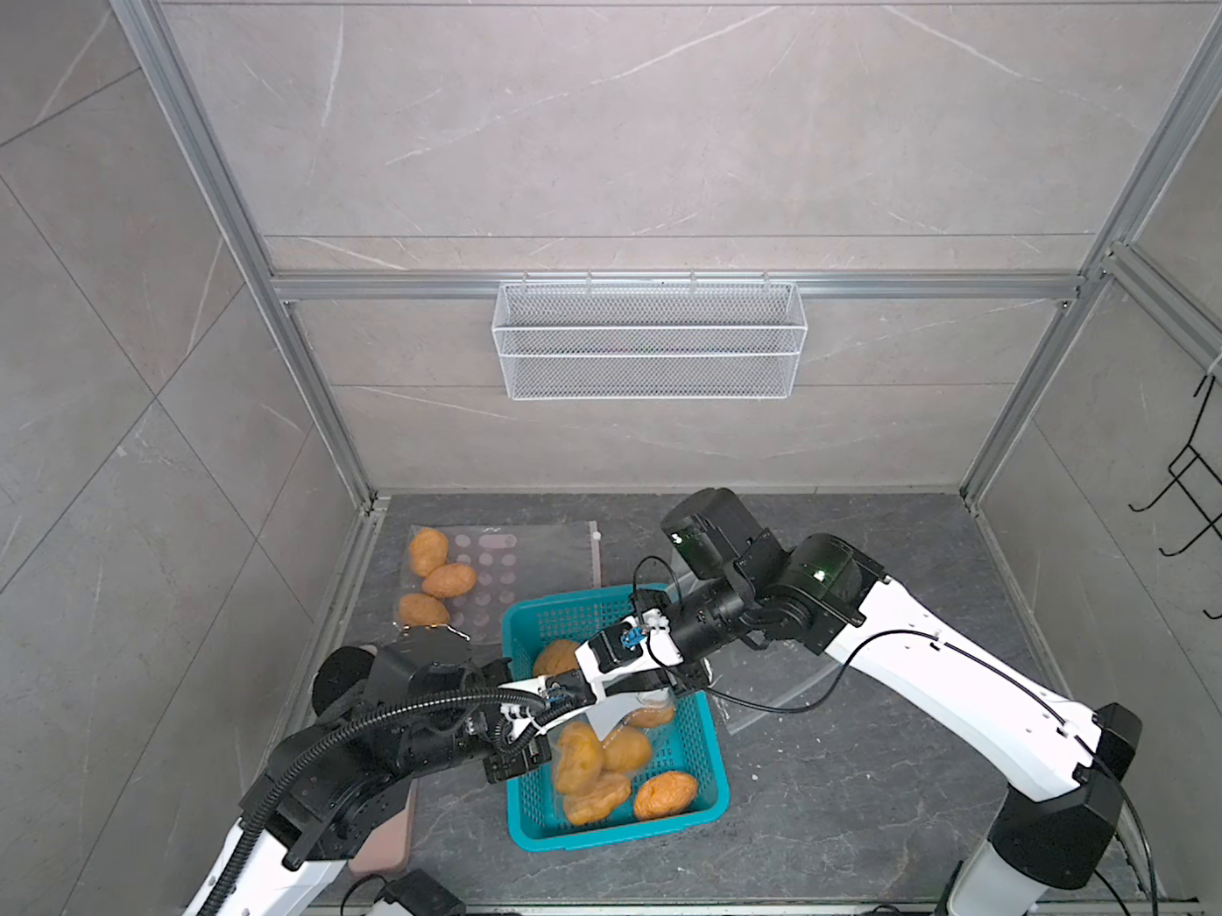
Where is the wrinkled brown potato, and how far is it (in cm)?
(429, 546), 108.5 cm
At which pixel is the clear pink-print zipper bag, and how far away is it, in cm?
(460, 580), 104.5 cm
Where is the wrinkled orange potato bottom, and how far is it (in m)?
(667, 794), 0.809 m
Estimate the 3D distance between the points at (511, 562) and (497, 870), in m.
0.50
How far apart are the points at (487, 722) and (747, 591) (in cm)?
24.2
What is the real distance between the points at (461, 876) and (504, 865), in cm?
5.5
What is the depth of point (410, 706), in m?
0.39
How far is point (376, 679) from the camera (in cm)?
46.1
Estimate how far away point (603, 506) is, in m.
1.21
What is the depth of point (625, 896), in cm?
79.4
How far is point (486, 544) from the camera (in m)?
1.15
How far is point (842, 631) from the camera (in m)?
0.47
